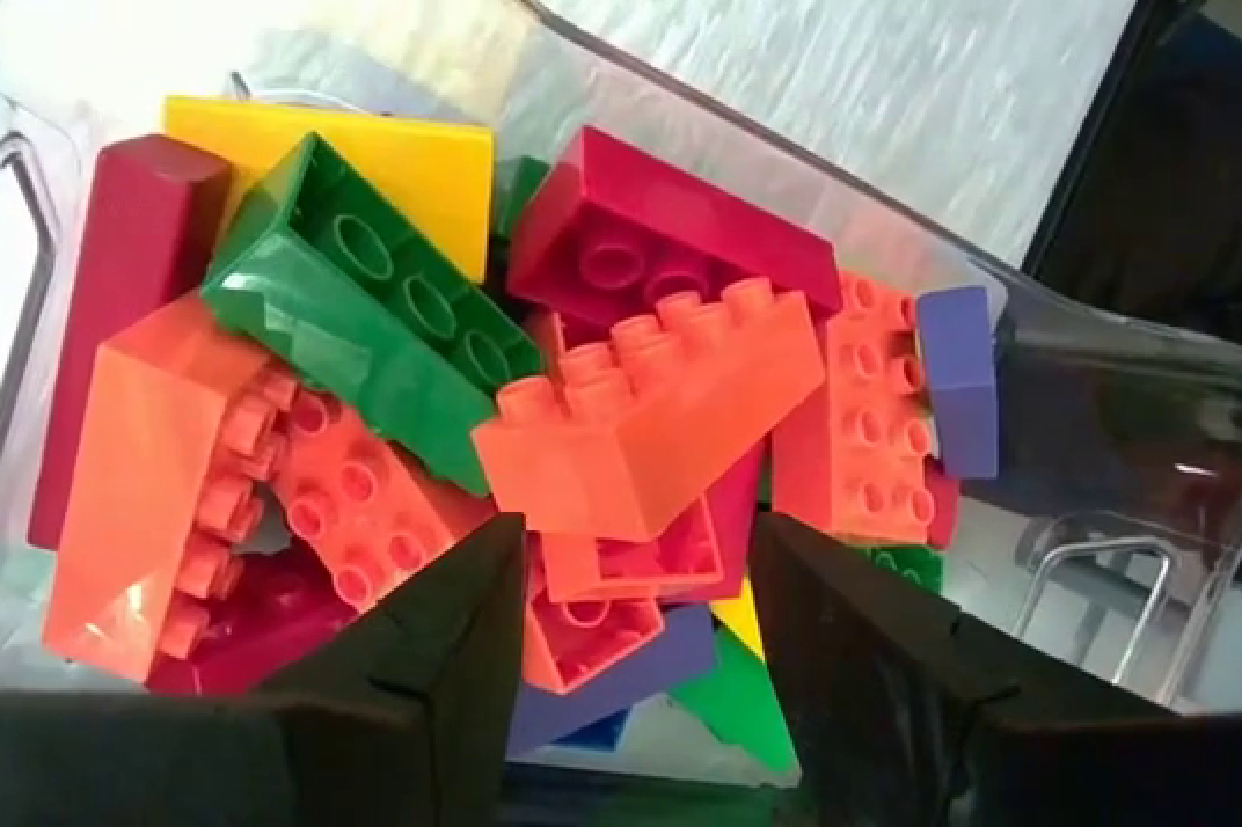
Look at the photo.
The orange long brick at (610, 445) — how wide is it in reality?
A: 3.5 cm
B: 5.6 cm
-> A
At what distance from the camera does the yellow brick at (425, 158) appear?
A: 8.5 cm
B: 14.3 cm
C: 5.1 cm
-> B
Roughly how far is the green block at (332, 281) from the yellow brick at (425, 158) in the actual scene?
A: 4.1 cm
B: 1.0 cm
C: 2.0 cm
D: 8.5 cm
-> A
